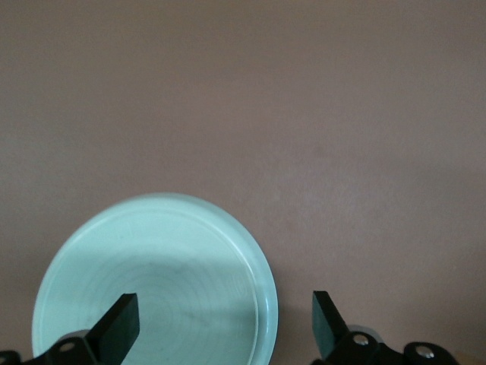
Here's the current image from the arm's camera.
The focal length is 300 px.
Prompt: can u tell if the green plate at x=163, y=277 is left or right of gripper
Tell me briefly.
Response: Going by the photo, left.

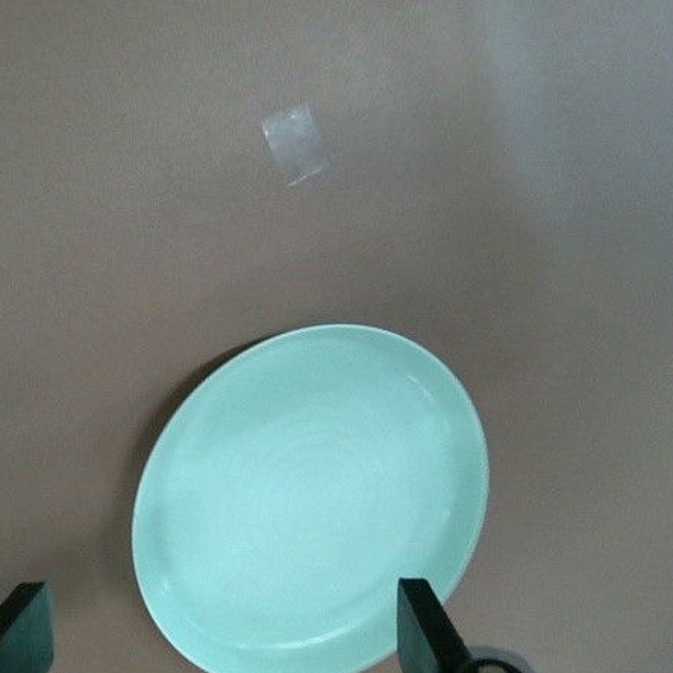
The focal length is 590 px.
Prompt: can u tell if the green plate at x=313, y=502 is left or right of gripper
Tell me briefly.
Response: Going by the photo, right.

